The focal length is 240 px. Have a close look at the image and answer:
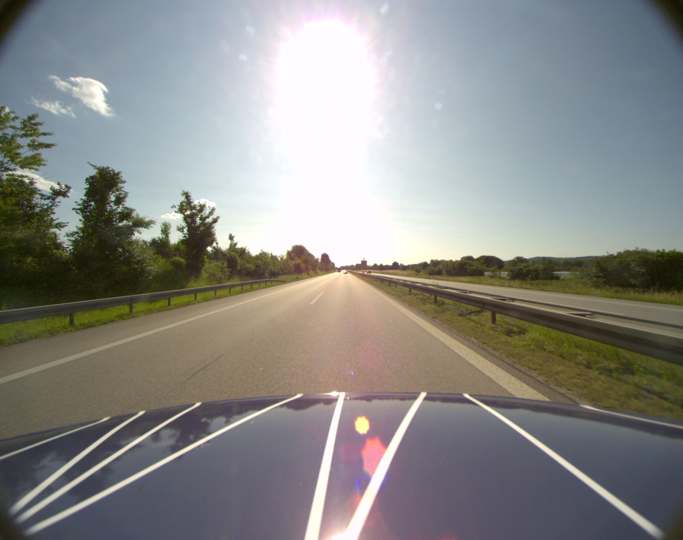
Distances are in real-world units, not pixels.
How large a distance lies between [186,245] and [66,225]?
297 inches

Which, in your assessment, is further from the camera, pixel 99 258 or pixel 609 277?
pixel 609 277

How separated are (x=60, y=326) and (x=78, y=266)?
6546 mm

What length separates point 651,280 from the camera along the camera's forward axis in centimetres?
2000

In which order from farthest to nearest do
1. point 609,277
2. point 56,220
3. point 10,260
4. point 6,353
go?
1. point 609,277
2. point 56,220
3. point 10,260
4. point 6,353

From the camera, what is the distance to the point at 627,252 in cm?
2201

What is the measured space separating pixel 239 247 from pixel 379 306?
3216cm

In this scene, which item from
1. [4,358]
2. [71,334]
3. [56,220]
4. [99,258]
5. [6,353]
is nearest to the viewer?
[4,358]

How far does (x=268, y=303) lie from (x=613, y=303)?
17668mm

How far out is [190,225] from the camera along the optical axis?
68.0ft

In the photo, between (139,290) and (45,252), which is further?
(139,290)

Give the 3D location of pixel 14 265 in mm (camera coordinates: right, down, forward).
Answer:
(-12583, -260, 9202)

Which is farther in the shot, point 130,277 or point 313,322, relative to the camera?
point 130,277

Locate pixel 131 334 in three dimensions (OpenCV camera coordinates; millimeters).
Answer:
(-6094, 1786, 6901)

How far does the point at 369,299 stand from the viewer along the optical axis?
13260 mm

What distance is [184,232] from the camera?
21.1 m

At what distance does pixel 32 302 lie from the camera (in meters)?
9.40

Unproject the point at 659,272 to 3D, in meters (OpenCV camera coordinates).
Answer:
(25.76, -0.03, 19.52)

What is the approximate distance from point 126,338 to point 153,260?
10450mm

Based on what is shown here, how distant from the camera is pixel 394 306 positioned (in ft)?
34.5

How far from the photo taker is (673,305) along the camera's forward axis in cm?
1151

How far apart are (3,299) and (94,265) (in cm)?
397

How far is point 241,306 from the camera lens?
11.9m
